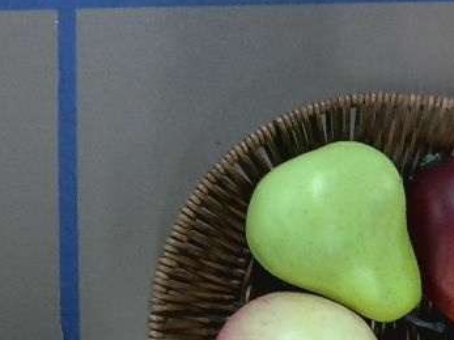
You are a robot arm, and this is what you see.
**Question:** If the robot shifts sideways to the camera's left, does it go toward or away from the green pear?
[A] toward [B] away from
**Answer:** B

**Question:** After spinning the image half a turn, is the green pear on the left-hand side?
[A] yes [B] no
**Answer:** A

